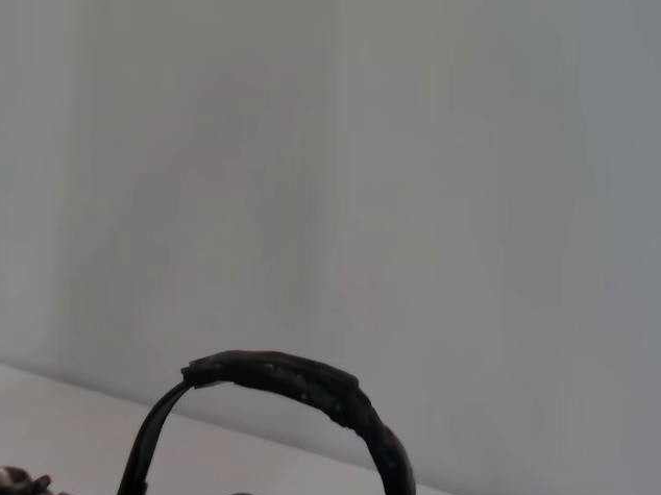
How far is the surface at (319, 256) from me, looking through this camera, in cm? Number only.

50.2

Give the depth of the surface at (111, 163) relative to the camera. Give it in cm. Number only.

57.3

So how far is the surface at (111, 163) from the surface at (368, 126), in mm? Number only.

246

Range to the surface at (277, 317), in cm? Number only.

52.3

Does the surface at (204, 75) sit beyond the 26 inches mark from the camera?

no

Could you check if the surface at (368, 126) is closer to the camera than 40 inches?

yes

